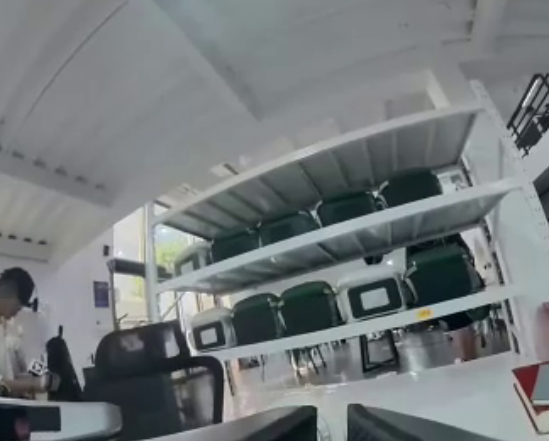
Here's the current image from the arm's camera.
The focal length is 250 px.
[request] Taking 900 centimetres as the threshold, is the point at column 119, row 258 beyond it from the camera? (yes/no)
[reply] No
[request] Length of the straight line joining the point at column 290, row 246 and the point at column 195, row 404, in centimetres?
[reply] 76.3 centimetres
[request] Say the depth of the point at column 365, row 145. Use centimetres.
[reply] 132.3 centimetres
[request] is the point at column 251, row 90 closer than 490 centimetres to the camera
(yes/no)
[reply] Yes
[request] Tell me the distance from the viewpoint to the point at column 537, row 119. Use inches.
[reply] 140.8 inches
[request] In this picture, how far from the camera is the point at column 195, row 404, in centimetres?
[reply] 73.4 centimetres
